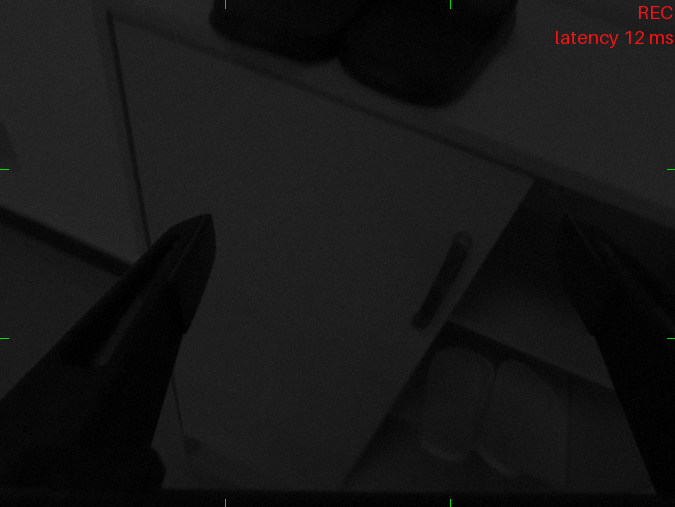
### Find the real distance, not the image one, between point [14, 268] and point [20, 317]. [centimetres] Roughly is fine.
approx. 12 cm

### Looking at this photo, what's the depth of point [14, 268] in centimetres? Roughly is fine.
approx. 101 cm

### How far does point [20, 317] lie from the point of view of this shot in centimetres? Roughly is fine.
approx. 97 cm

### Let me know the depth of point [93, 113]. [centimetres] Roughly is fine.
approx. 63 cm

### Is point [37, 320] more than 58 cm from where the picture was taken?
yes

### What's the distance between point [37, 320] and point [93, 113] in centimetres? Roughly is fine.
approx. 55 cm

